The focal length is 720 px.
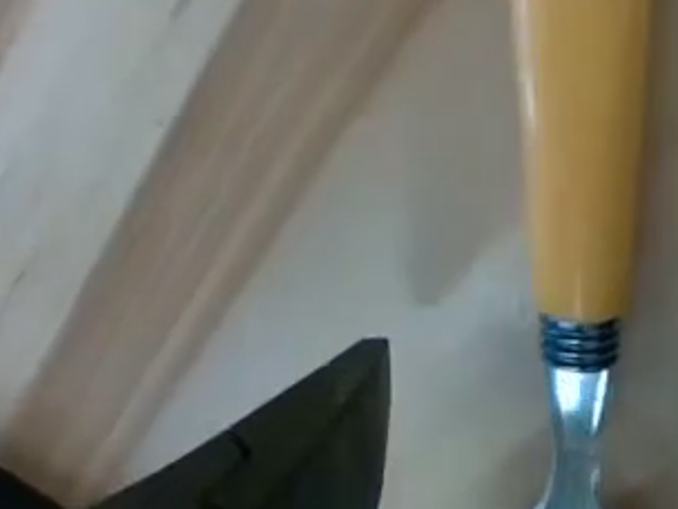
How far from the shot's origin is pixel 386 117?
0.099 meters

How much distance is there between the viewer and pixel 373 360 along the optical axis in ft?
0.319

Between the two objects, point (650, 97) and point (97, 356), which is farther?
point (97, 356)

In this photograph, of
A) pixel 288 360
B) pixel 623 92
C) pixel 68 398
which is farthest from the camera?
pixel 68 398

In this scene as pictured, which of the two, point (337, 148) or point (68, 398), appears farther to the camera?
point (68, 398)

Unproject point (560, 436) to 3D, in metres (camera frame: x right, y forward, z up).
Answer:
(0.034, 0.107, -0.028)

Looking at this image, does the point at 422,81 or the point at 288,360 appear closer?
the point at 422,81

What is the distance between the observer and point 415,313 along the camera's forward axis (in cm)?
11.4

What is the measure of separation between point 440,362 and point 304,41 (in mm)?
54

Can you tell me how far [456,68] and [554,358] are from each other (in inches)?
1.68

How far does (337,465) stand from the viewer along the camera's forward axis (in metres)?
0.081

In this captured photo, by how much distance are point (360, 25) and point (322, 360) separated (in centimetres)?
5.7

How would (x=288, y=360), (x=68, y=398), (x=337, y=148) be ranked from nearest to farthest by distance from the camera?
(x=337, y=148)
(x=288, y=360)
(x=68, y=398)

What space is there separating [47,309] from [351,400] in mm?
81

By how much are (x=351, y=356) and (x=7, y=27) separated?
0.070 metres

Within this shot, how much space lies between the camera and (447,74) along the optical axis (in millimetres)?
93

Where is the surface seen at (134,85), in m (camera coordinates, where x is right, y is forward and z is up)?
(-0.029, 0.112, 0.025)

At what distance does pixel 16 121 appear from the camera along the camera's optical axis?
0.124 m

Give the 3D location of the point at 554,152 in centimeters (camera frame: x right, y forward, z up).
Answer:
(2.6, 8.4, 1.2)

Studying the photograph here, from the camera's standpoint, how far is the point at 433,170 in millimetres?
100

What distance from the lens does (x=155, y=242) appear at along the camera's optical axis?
0.126 meters

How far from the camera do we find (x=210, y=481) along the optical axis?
6.8cm

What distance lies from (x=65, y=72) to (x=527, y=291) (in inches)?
2.98
